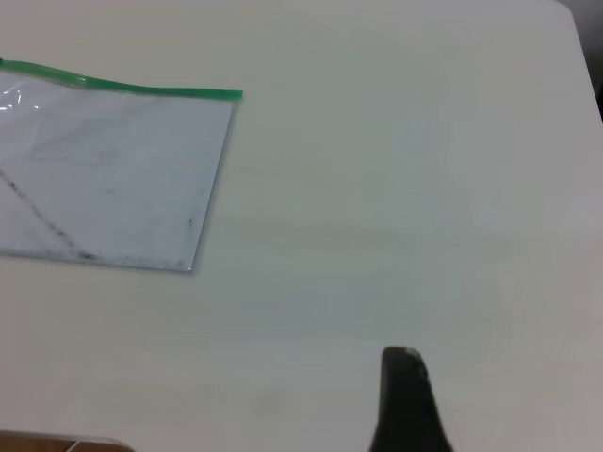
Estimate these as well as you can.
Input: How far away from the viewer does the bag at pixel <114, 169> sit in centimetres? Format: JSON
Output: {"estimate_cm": 59.3}
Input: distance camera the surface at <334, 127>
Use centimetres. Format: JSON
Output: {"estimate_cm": 61.8}
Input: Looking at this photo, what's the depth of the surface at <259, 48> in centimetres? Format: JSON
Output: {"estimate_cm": 68.6}
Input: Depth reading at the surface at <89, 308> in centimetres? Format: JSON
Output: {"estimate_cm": 51.3}
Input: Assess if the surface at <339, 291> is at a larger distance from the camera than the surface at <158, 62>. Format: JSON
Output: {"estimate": false}
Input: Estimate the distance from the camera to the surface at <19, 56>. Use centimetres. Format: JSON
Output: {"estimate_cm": 68.6}
